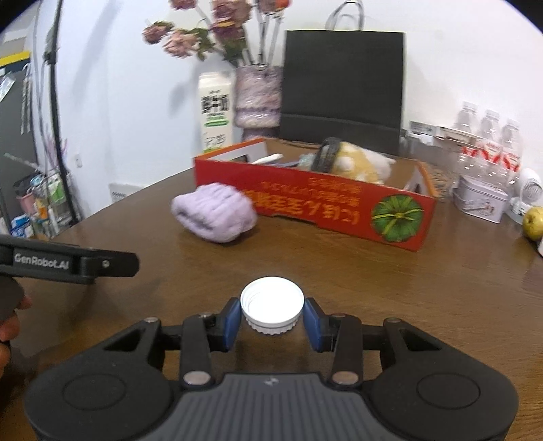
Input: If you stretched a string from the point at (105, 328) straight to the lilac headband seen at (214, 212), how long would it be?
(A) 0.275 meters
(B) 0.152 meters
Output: B
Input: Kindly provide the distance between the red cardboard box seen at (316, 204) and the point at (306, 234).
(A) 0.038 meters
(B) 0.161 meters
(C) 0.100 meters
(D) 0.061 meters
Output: A
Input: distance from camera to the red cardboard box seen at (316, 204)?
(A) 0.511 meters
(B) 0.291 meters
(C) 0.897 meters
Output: B
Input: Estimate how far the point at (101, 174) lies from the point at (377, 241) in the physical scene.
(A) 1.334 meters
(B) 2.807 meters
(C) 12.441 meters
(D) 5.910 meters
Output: A
